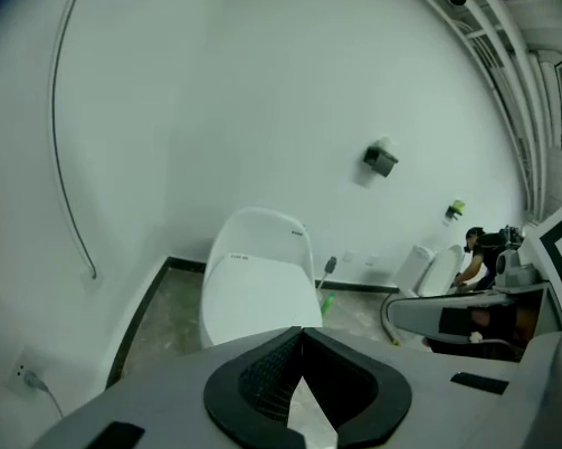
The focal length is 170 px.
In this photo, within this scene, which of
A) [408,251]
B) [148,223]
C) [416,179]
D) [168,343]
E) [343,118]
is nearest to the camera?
[168,343]

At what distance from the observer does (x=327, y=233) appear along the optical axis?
115.6cm

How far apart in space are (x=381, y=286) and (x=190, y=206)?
1.819 metres

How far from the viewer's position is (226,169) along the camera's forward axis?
901mm

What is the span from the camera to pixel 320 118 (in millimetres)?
850

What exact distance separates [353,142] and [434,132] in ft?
2.416

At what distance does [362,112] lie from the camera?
846mm

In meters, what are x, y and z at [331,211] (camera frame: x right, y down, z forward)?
(0.331, -0.089, 1.088)

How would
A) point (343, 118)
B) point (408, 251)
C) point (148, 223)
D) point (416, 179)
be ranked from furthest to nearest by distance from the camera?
1. point (408, 251)
2. point (416, 179)
3. point (343, 118)
4. point (148, 223)

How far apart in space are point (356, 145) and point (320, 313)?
946 mm

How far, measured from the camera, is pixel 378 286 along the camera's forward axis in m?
1.480

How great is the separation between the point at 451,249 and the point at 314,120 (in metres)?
1.234

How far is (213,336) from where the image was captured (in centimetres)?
34.7

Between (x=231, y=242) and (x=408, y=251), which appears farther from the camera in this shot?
(x=408, y=251)

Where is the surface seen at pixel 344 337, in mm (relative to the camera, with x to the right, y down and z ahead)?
(36, 65, 79)

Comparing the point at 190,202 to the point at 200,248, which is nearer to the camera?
the point at 190,202

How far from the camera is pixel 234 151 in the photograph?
87.0 cm

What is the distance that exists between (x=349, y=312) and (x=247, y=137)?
138.4 cm

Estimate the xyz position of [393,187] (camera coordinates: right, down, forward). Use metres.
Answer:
(0.807, -0.291, 1.068)

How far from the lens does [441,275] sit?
885 mm

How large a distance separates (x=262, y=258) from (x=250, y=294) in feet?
0.652

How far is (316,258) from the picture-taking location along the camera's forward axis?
48.43 inches
